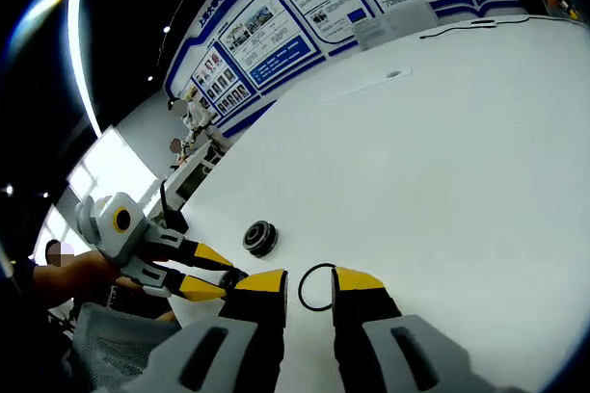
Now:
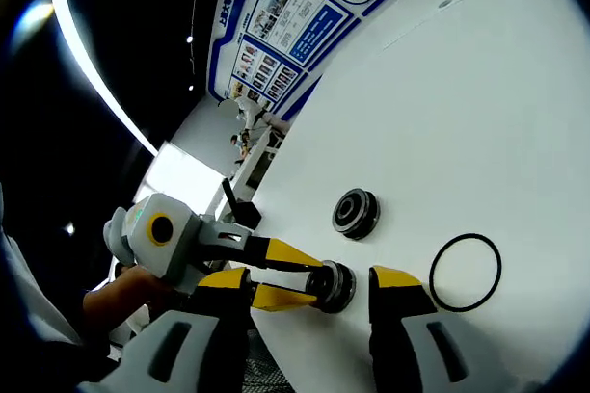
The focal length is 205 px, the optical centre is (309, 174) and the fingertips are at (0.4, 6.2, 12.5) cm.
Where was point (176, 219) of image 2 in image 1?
[134, 215]
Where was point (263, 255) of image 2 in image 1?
[193, 253]
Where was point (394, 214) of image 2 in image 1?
[286, 243]
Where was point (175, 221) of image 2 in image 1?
[133, 216]
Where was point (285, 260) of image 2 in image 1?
[210, 258]
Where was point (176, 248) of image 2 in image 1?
[129, 238]
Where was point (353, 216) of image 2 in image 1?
[256, 239]
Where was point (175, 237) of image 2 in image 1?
[130, 229]
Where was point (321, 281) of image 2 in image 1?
[229, 281]
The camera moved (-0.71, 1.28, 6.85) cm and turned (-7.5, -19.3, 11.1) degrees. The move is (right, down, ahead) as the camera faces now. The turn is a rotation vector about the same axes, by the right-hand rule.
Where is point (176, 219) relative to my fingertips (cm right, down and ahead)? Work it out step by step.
Match in image 1: (134, 215)
Lens distortion: too large to triangulate
Estimated depth ≈ 14.3 cm
Right of the camera ≈ -11.2 cm
Down from the camera ≈ 3.8 cm
From the fingertips = (right, down, depth) - fingertips = (-11.2, 3.8, 14.3) - (0.4, 6.2, 12.5) = (-11.6, -2.4, 1.8) cm
Between the fingers? no
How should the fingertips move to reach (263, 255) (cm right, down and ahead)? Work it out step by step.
Match in image 1: (193, 253)
Lens distortion: too large to triangulate
Estimated depth ≈ 15.3 cm
Right of the camera ≈ -3.7 cm
Down from the camera ≈ 6.6 cm
From the fingertips = (right, down, depth) - fingertips = (-3.7, 6.6, 15.3) - (0.4, 6.2, 12.5) = (-4.1, 0.4, 2.8) cm
Between the fingers? no
